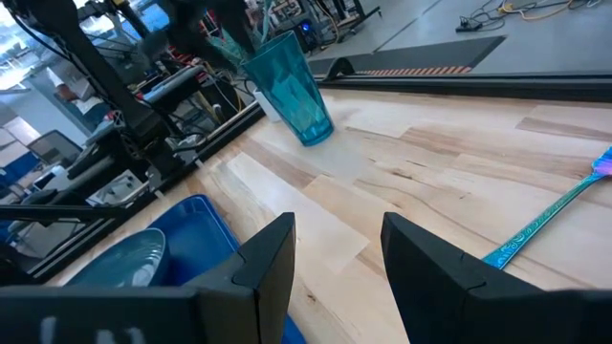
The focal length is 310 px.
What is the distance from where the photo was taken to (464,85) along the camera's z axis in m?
0.387

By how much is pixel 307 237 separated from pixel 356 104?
289 millimetres

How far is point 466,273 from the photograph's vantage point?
64mm

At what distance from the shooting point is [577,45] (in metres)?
1.918

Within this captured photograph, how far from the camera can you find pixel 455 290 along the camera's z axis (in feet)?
0.198

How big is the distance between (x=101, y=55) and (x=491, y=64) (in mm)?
2487

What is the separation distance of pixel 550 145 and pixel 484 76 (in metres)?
0.142

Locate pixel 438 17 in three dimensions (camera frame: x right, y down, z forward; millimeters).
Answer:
(1489, -1807, 3552)

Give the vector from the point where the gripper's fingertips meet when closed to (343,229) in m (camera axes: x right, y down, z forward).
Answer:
(0.024, 0.038, 0.206)

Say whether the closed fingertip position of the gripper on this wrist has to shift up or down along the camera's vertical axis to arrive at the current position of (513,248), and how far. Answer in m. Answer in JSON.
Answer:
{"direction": "down", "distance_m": 0.034}

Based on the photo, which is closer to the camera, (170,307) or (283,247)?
(170,307)

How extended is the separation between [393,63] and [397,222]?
11.206ft

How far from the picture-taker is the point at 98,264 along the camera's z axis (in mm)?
461

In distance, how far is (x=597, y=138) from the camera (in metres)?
0.251

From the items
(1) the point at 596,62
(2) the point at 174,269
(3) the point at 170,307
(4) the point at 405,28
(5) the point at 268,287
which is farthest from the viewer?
(4) the point at 405,28

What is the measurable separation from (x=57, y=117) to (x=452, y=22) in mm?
4883

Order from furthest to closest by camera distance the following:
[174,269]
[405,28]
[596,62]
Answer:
[405,28] > [596,62] > [174,269]

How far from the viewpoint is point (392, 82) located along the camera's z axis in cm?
50.1

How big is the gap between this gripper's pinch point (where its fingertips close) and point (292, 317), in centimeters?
18.8

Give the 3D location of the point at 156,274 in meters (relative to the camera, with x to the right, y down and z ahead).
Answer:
(-0.189, 0.125, 0.380)

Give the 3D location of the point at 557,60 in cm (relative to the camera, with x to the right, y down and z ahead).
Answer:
(153.4, -70.0, 189.3)

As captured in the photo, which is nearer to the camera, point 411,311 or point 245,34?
point 411,311

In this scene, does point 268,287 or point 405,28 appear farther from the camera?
point 405,28

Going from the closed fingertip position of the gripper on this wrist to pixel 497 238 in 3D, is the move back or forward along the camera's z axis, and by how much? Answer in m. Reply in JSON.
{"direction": "forward", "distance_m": 0.119}

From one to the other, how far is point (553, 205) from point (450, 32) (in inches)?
133.72

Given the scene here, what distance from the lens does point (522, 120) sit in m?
0.308

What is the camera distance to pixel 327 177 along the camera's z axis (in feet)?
1.335
